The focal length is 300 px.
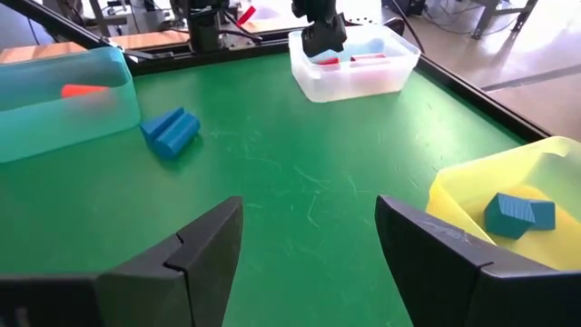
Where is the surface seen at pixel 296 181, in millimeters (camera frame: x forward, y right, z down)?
(341, 9, 23)

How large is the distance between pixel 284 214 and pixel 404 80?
0.312 meters

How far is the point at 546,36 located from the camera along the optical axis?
9.172ft

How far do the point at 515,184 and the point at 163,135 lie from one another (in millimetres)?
406

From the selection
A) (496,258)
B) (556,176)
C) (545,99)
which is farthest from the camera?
(545,99)

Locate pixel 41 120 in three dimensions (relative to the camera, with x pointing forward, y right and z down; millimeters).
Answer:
(332, -280, -46)

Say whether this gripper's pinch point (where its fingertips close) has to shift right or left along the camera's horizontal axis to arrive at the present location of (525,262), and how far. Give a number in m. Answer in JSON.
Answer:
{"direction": "right", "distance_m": 0.039}

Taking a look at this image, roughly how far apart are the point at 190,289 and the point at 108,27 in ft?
8.776

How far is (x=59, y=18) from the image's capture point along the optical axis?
41.7 cm

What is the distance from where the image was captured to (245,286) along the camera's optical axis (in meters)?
0.252

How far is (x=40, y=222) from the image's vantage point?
0.291 metres

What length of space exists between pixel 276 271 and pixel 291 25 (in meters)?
0.560

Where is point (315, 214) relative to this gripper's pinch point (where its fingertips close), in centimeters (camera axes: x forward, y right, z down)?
(19.8, 1.7, 3.7)

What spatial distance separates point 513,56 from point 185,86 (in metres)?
2.986

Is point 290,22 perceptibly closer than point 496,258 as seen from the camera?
No

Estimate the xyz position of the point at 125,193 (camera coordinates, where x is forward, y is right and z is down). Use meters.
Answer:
(0.320, -0.177, 0.036)

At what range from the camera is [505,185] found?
0.324 m

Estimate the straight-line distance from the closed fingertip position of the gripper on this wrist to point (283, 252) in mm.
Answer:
180

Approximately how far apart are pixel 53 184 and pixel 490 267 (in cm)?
40.3

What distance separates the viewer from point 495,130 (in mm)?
423

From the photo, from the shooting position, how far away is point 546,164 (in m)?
0.323

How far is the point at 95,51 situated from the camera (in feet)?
1.357

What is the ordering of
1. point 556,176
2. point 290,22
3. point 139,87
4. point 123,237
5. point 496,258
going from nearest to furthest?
point 496,258 < point 123,237 < point 556,176 < point 139,87 < point 290,22

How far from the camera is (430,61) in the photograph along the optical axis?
538 mm

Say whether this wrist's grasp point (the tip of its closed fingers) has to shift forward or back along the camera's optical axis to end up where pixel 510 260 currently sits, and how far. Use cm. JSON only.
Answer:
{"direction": "back", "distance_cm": 4.7}

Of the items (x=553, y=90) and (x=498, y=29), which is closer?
(x=553, y=90)

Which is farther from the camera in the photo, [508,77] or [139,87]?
[508,77]
